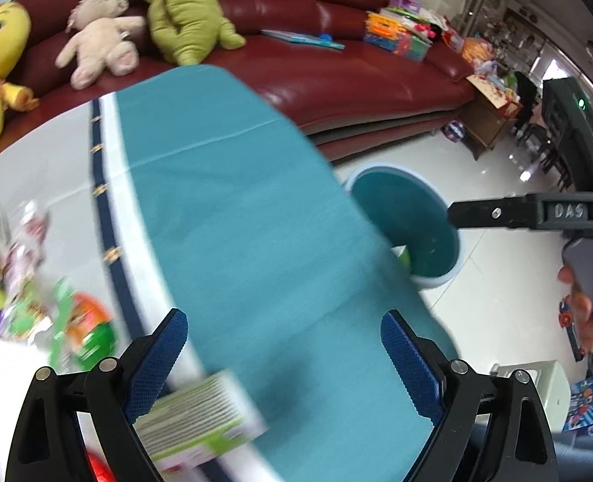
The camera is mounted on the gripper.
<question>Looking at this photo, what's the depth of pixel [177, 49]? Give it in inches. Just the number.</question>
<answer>19.5</answer>
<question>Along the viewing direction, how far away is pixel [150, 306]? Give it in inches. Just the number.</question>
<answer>6.9</answer>
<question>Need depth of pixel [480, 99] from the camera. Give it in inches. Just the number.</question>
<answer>46.9</answer>
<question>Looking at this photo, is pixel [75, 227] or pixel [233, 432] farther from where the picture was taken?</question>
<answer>pixel [75, 227]</answer>
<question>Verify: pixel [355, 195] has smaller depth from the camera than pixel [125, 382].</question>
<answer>No</answer>
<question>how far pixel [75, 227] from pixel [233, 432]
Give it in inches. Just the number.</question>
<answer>9.4</answer>
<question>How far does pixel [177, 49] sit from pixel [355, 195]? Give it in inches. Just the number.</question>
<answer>23.8</answer>
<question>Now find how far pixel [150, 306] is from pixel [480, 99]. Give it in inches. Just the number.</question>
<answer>77.7</answer>
